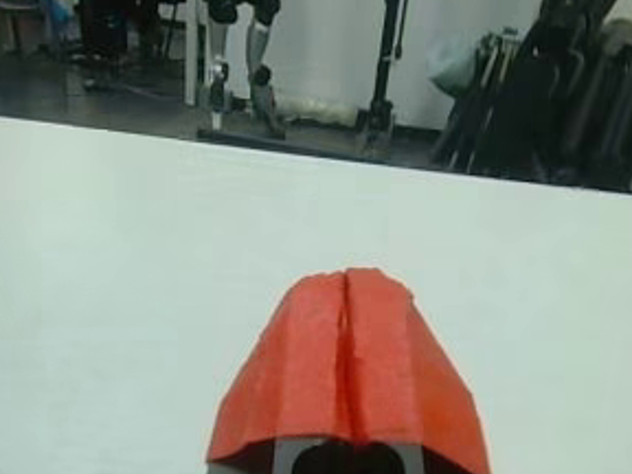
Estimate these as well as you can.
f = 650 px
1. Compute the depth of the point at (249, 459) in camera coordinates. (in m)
Approximately 0.074 metres.
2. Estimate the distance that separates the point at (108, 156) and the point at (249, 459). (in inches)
Straight line: 22.5 inches.
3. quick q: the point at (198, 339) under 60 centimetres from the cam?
Yes.
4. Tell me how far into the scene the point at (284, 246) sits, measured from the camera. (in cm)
I'd say 47.6 centimetres.
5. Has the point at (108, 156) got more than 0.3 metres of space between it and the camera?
Yes.
